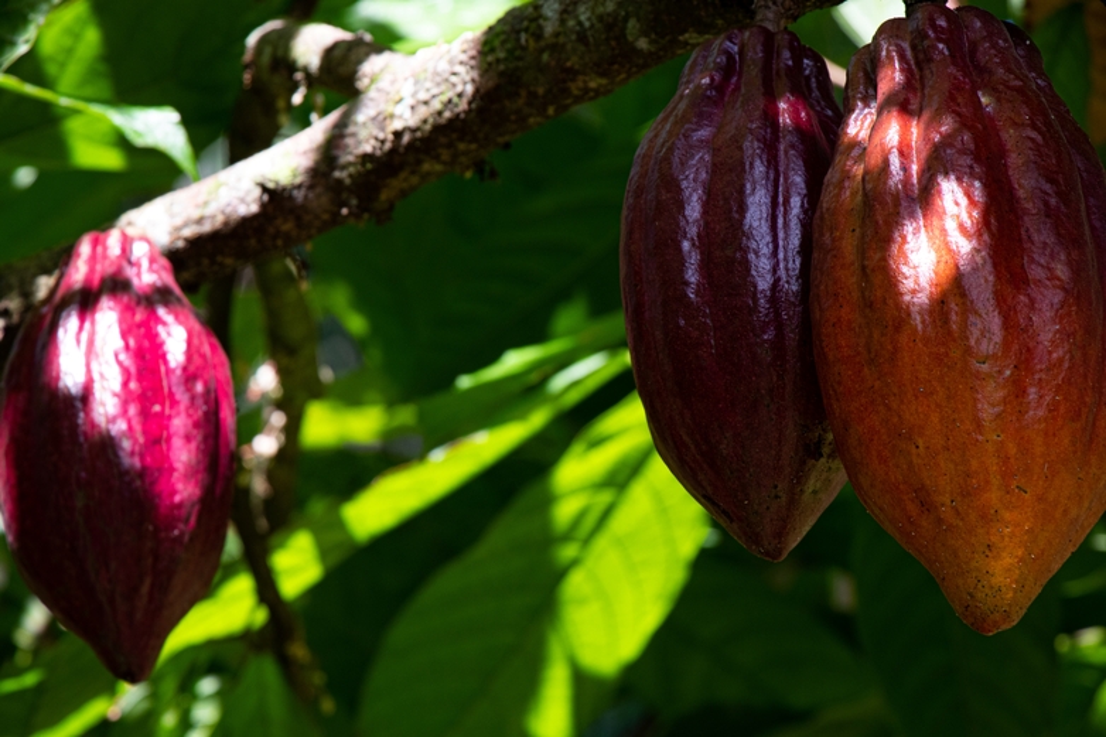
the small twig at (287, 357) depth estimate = 35.8 inches.
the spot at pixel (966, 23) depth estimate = 22.4 inches.
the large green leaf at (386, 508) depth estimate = 32.2 inches.
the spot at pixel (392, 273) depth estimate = 41.0 inches.
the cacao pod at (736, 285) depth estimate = 21.8 inches.
